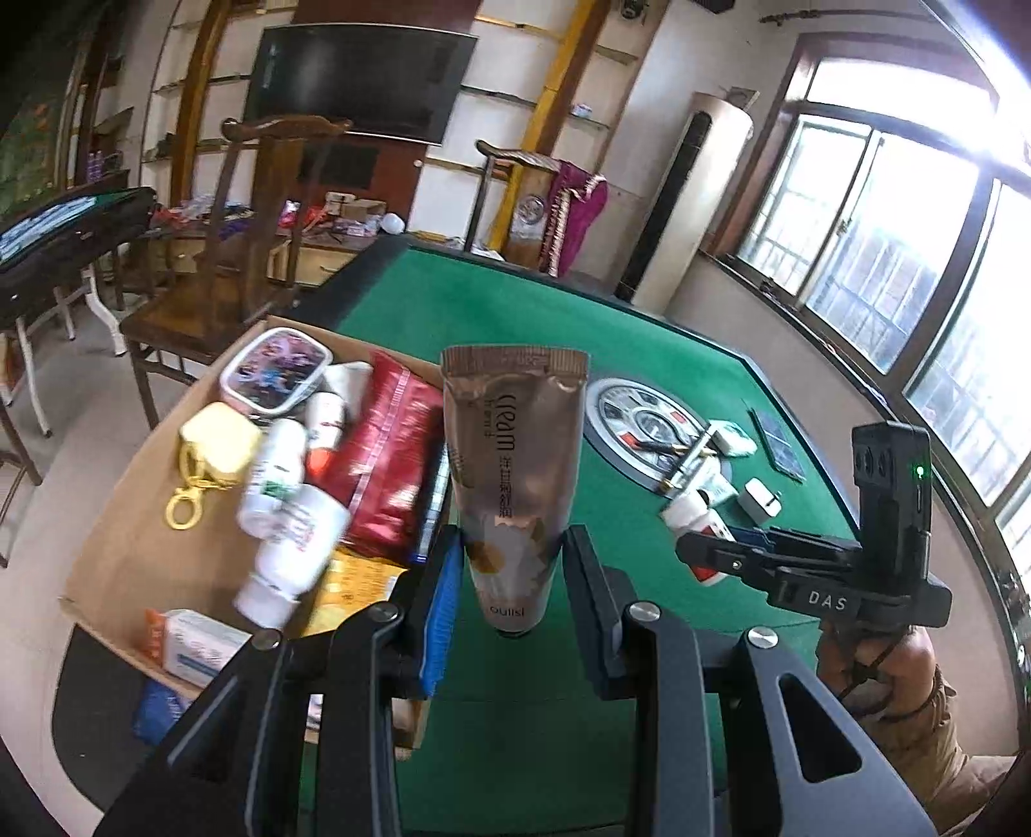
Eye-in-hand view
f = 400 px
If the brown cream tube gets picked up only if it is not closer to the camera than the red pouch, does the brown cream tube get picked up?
no
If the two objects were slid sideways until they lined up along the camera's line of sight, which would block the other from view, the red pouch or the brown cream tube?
the brown cream tube
